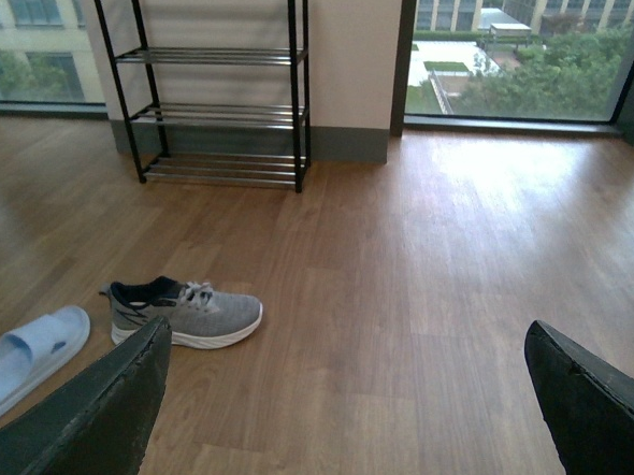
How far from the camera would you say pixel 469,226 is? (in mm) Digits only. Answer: 1106
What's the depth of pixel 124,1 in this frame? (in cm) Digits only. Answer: 119.1
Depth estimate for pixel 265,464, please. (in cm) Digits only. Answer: 57.4
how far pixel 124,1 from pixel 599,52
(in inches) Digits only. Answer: 64.1
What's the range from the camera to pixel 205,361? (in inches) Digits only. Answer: 28.3
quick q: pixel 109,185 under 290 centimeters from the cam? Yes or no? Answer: Yes
